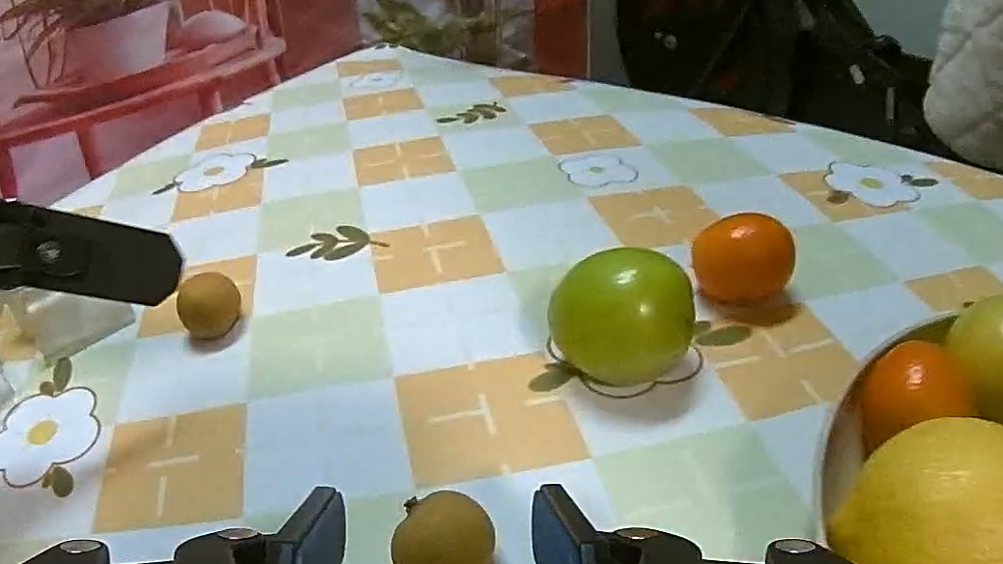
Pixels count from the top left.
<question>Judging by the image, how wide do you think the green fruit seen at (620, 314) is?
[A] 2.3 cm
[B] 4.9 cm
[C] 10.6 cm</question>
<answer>B</answer>
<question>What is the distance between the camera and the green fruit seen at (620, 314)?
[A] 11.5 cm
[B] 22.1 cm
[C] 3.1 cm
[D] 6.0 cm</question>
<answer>B</answer>
